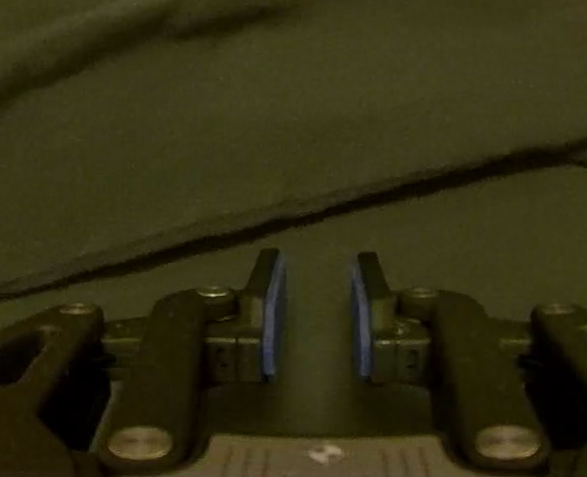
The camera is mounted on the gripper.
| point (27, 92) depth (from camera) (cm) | 17.6 |
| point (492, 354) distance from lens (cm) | 8.6 |
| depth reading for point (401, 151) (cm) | 18.2 |
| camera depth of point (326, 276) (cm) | 17.3 |
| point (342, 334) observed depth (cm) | 16.6 |
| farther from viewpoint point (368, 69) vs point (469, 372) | point (368, 69) |
